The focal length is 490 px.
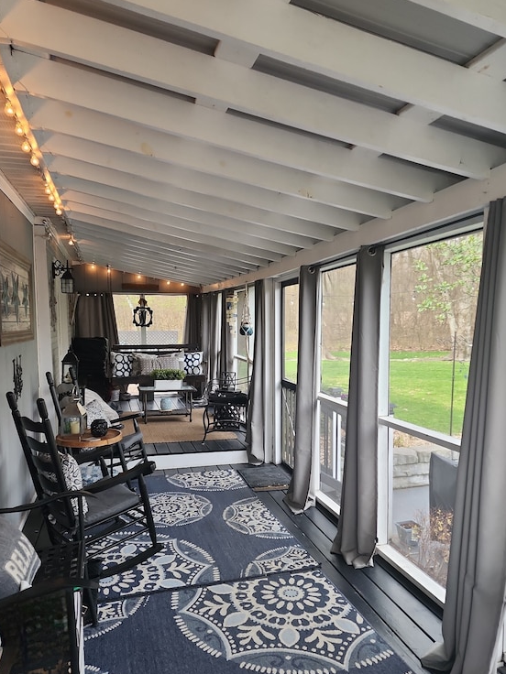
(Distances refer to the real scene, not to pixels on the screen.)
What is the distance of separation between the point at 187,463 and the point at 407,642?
3.30 m

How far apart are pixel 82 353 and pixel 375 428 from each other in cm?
604

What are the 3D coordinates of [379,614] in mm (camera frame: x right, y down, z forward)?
(704, 1549, 2678)

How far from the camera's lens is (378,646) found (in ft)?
7.83

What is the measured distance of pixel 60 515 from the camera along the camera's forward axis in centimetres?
280

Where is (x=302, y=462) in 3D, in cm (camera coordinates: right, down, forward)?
(43, 109, 423)

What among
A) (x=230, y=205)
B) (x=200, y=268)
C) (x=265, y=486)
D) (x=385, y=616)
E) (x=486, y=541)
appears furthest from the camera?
(x=200, y=268)

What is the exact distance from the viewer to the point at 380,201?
290 cm

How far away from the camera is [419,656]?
2318mm

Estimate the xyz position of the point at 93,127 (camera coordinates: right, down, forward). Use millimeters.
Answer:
(-767, -1009, 2438)

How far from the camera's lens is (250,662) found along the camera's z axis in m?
2.27

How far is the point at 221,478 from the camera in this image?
4.94m

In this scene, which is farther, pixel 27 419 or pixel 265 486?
pixel 265 486

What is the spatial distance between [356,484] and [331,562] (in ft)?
1.83

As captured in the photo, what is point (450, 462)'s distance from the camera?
8.77 ft

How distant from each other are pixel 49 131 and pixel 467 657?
3.18 metres

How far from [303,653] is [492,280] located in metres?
1.95

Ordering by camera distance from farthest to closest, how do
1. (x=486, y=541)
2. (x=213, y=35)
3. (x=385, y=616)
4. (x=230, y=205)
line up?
(x=230, y=205) > (x=385, y=616) > (x=486, y=541) > (x=213, y=35)

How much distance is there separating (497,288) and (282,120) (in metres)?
1.09

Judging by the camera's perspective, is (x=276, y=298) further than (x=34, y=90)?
Yes

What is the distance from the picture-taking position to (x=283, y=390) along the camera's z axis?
5432mm

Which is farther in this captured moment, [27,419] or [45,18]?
[27,419]

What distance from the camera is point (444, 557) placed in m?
2.78
